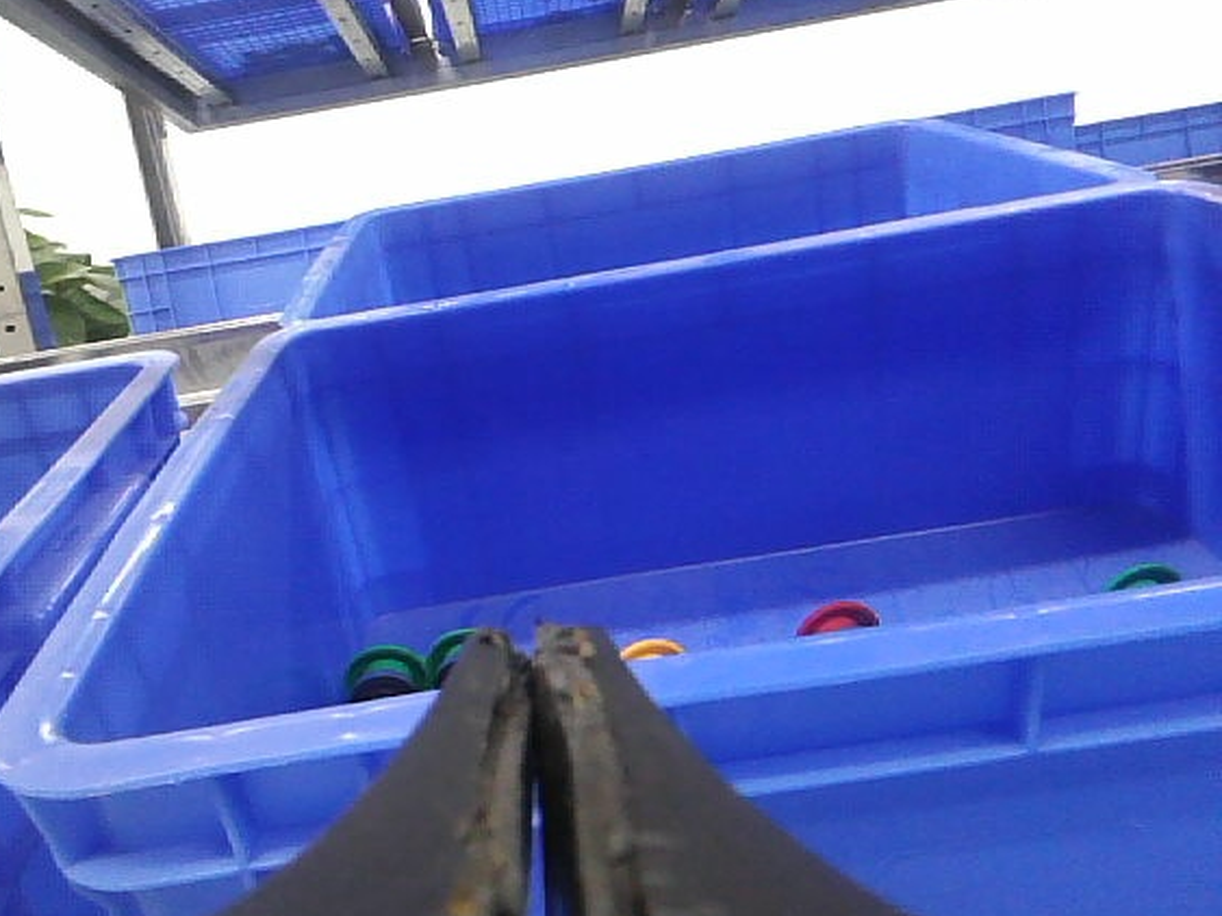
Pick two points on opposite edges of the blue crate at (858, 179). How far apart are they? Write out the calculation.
Actual size ≈ 43.0 cm
Edge pixels: (311, 271), (1045, 148)
Size in the image = √((1045 − 311)² + (271 − 148)²) = 744 px
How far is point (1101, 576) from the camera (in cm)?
48.9
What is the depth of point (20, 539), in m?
0.328
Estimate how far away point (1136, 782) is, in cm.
22.7
